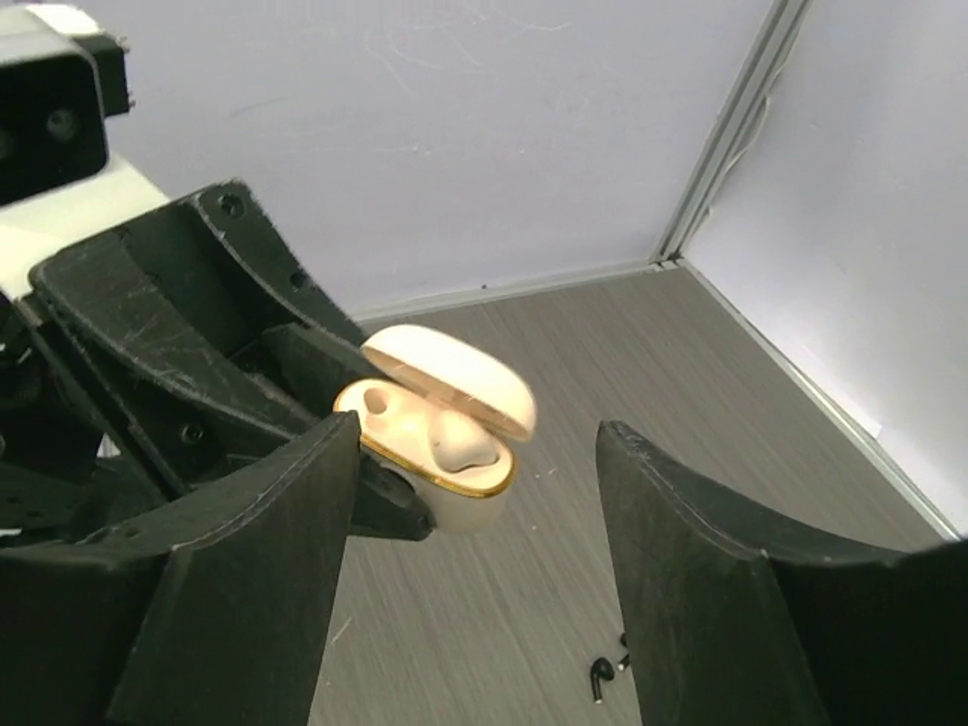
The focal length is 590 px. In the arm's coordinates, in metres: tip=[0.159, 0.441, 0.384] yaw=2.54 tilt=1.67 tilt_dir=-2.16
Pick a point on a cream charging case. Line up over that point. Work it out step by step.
Cream charging case: at (442, 422)
Where the gripper would land: (473, 438)
Gap right in the picture ≈ -0.009 m
Gap up in the picture ≈ 0.004 m
Picture right, in the arm's axes = (cos(yaw), sin(yaw)) = (cos(2.54), sin(2.54)) = (-0.824, 0.566)
Picture up, in the arm's axes = (-sin(yaw), cos(yaw)) = (-0.566, -0.824)
Move = gap right * picture right + gap up * picture up = -0.009 * (-0.824, 0.566) + 0.004 * (-0.566, -0.824) = (0.005, -0.008) m
Goal = tip + move = (0.159, 0.441) + (0.005, -0.008) = (0.164, 0.433) m
Length of the move = sqrt(0.005^2 + (-0.008)^2) = 0.009 m
Lined up before the move (within 0.02 m)? 0.009 < 0.02, so yes
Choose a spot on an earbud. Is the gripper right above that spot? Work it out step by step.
Earbud: at (462, 445)
Where the gripper would land: (473, 438)
Gap right in the picture ≈ -0.003 m
Gap up in the picture ≈ -0.002 m
Picture right, in the arm's axes = (cos(yaw), sin(yaw)) = (cos(2.54), sin(2.54)) = (-0.824, 0.566)
Picture up, in the arm's axes = (-sin(yaw), cos(yaw)) = (-0.566, -0.824)
Move = gap right * picture right + gap up * picture up = -0.003 * (-0.824, 0.566) + (-0.002) * (-0.566, -0.824) = (0.004, 0.000) m
Goal = tip + move = (0.159, 0.441) + (0.004, 0.000) = (0.163, 0.441) m
Length of the move = sqrt(0.004^2 + 0.000^2) = 0.004 m
Lined up (within 0.02 m)? 0.004 < 0.02, so yes
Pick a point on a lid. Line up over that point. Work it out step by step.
Lid: at (428, 362)
Where the gripper would land: (473, 438)
Gap right in the picture ≈ -0.013 m
Gap up in the picture ≈ 0.014 m
Picture right, in the arm's axes = (cos(yaw), sin(yaw)) = (cos(2.54), sin(2.54)) = (-0.824, 0.566)
Picture up, in the arm's axes = (-sin(yaw), cos(yaw)) = (-0.566, -0.824)
Move = gap right * picture right + gap up * picture up = -0.013 * (-0.824, 0.566) + 0.014 * (-0.566, -0.824) = (0.003, -0.019) m
Goal = tip + move = (0.159, 0.441) + (0.003, -0.019) = (0.162, 0.422) m
Length of the move = sqrt(0.003^2 + (-0.019)^2) = 0.019 m
Lined up before the move (within 0.02 m)? 0.019 < 0.02, so yes
